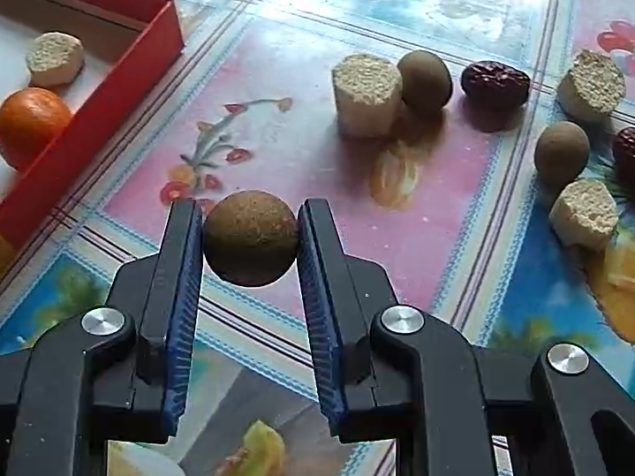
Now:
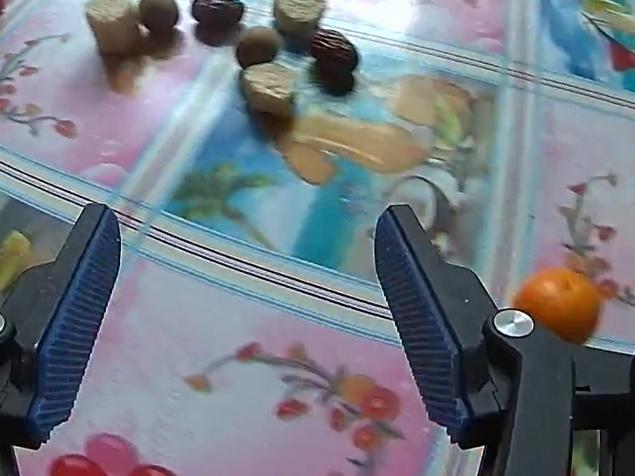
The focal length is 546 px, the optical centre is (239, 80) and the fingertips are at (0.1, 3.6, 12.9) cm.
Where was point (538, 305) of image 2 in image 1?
out of view
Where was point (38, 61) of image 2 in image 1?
[250, 140]
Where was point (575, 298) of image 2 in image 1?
out of view
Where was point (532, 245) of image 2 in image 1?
out of view
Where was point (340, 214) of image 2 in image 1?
out of view
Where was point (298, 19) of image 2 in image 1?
[599, 109]
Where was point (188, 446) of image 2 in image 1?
out of view
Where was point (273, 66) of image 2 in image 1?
[588, 183]
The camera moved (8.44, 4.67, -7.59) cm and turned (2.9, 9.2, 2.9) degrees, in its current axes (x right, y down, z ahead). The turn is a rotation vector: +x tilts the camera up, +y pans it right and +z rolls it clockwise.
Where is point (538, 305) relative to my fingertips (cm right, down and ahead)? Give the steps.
In image 1: out of view, so can't triangulate
Depth by eye ≈ 15.3 cm
Right of the camera ≈ 10.1 cm
Down from the camera ≈ 7.6 cm
From the fingertips = (right, down, depth) - fingertips = (10.1, 7.6, 15.3) - (0.1, 3.6, 12.9) = (10.0, 4.0, 2.4) cm
Between the fingers? no
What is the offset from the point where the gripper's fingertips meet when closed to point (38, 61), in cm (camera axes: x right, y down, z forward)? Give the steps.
In image 1: (250, 140)
Lens distortion: too large to triangulate
Depth by eye ≈ 29.2 cm
Right of the camera ≈ -11.3 cm
Down from the camera ≈ -1.1 cm
From the fingertips = (right, down, depth) - fingertips = (-11.3, -1.1, 29.2) - (0.1, 3.6, 12.9) = (-11.4, -4.7, 16.3) cm
Between the fingers? no
